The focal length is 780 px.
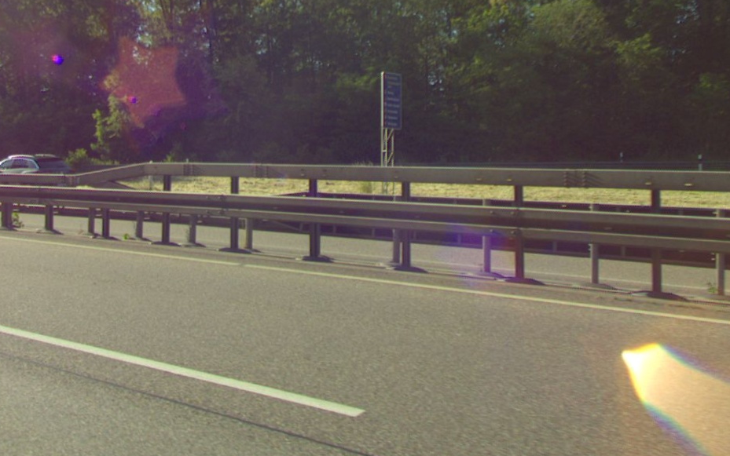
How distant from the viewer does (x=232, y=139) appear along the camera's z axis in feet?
175

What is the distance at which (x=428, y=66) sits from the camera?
6612cm

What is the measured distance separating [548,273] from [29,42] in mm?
65267

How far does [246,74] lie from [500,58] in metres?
16.8

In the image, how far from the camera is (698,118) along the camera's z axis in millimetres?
55369

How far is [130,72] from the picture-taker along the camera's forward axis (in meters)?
54.2

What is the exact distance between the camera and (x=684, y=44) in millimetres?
65852

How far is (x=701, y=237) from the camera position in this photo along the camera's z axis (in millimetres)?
7905

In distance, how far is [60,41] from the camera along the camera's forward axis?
7167 centimetres

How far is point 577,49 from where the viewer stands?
56.7 meters

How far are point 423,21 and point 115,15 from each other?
26.6 m

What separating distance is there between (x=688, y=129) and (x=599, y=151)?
204 inches

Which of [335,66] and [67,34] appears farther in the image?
[335,66]

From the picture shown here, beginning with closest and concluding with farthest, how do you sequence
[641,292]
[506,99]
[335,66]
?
[641,292]
[506,99]
[335,66]

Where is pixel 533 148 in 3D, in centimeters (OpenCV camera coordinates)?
(1017, -489, 5144)

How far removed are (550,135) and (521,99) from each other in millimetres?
3100

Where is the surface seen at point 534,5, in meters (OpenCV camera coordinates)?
(12.52, -16.38, 61.02)

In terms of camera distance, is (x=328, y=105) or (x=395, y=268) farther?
(x=328, y=105)

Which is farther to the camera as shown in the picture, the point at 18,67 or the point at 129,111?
the point at 18,67

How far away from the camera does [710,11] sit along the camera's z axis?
64.1 m

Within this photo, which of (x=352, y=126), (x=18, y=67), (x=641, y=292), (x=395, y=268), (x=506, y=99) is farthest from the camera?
(x=18, y=67)

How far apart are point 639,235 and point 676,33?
62535 mm

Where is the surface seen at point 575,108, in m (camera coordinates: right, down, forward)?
(12.97, -7.44, 52.54)
